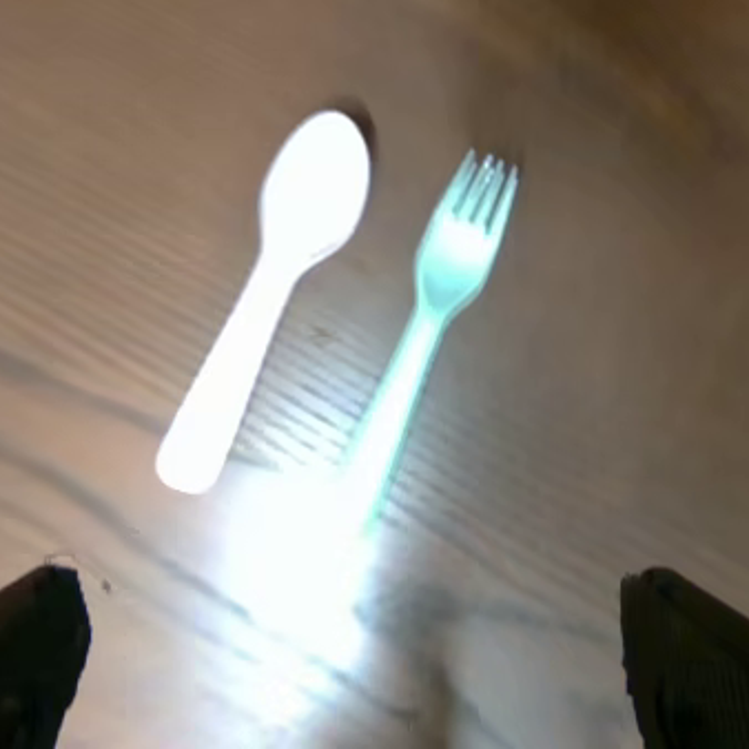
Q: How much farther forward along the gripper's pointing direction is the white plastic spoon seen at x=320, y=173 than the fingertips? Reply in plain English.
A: The along-axis distance from the fingertips to the white plastic spoon works out to 195 mm.
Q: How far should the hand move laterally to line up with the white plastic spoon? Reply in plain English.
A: Compared with the fingertips, the white plastic spoon sits off to the side by 8 mm left.
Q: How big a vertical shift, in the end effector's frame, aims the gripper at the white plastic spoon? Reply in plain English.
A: In the tool frame, the up-or-down offset from the tool line to the white plastic spoon is 14 mm up.
